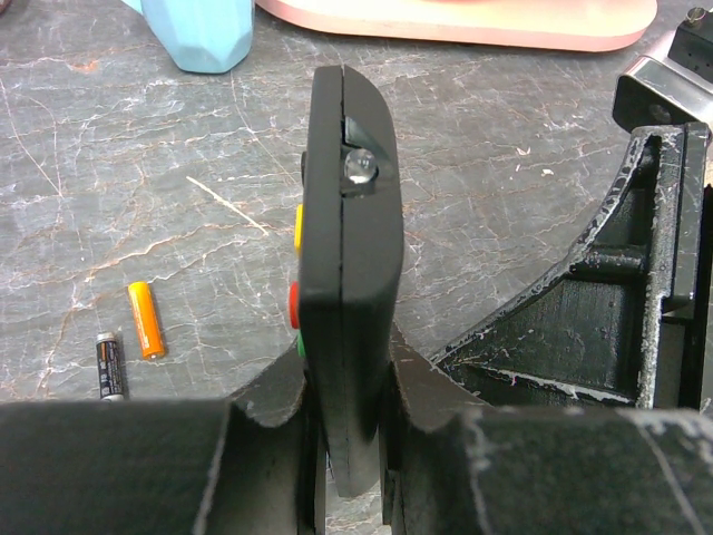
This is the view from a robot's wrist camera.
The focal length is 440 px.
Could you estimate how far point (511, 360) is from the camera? roughly 13.7 cm
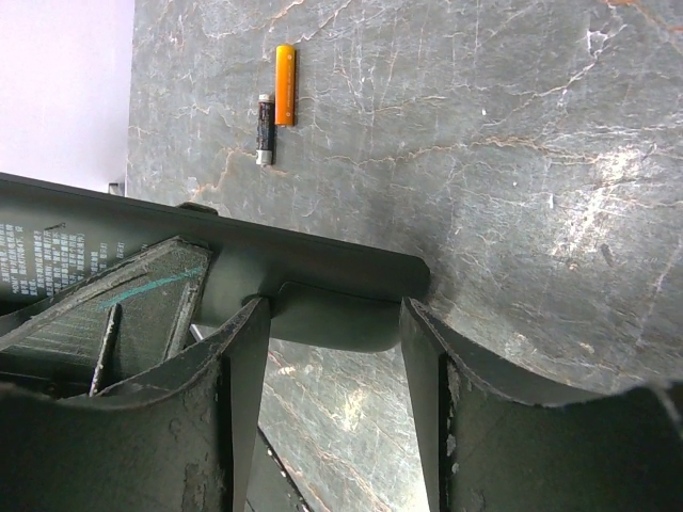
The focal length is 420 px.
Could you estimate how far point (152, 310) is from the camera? roughly 13.7 cm
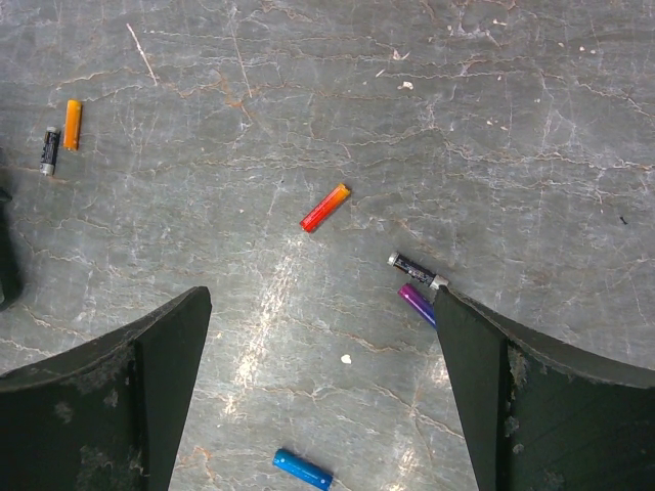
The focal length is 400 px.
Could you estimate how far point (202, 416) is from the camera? roughly 30.0 cm
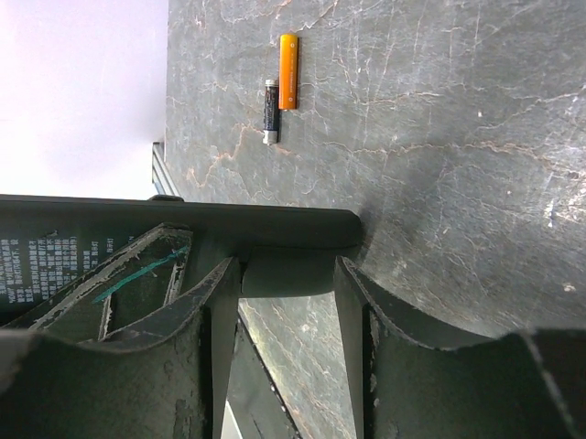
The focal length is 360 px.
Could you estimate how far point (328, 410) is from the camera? roughly 23.0 cm
